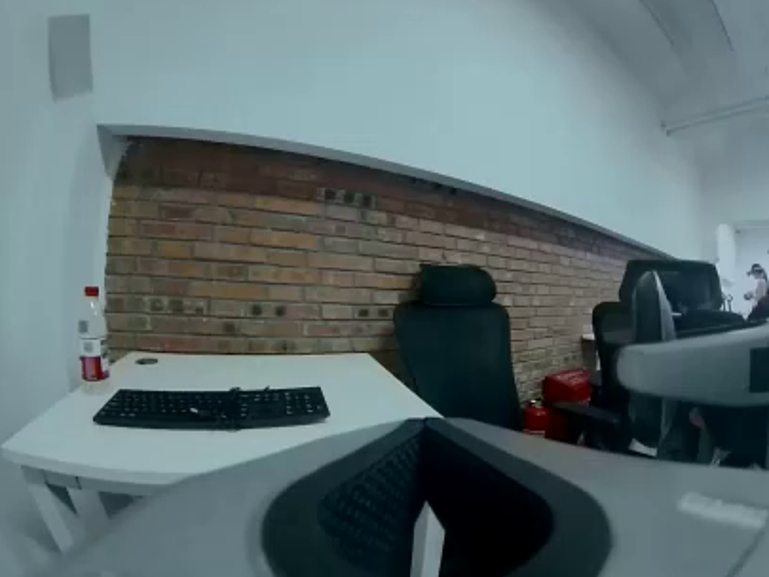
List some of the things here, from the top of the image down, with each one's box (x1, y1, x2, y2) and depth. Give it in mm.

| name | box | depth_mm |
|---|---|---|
| black office chair | [393, 264, 520, 431] | 984 |
| red box | [543, 368, 592, 404] | 1336 |
| black keyboard | [93, 387, 330, 431] | 529 |

